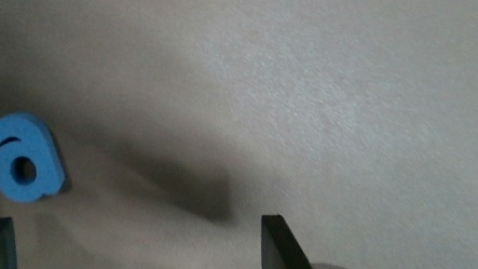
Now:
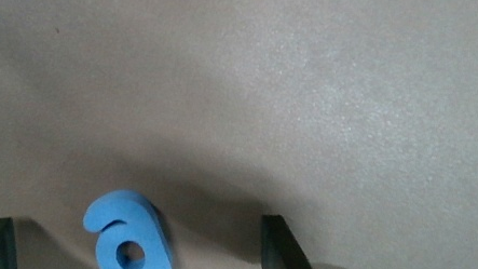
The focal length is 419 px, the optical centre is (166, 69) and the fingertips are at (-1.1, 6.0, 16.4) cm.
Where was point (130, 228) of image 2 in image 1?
[24, 144]
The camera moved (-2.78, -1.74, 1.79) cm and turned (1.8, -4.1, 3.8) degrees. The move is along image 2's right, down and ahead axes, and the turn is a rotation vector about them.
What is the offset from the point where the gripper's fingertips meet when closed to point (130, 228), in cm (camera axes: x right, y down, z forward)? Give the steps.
In image 1: (24, 144)
Lens distortion: small
Corrected for the turn = (24, 144) rotated by (-1.8, 4.1, -3.8) degrees = (61, 164)
Shift in x = 61 − 130 = -69 px
Pixels from centre = 61 − 166 = -105 px
Depth = (focal length × move right − pixels from centre × move ahead) / shift = (419 × (-2.78) − (-105) × 1.79) / (-69) = (-1164.82 − (-187.95)) / (-69) = -976.87 / (-69) = 14.2 cm
Right of the camera = (x − centre x) × depth / focal length = (130 − 166) × 14.2 / 419 = -1.2 cm
Down from the camera = (y − centre y) × depth / focal length = (228 − 69) × 14.2 / 419 = 5.4 cm
From the fingertips = (right, down, depth) − fingertips = (-1.2, 5.4, 14.2) − (-1.1, 6.0, 16.4) = (-0.1, -0.6, -2.2) cm
Between the fingers? yes
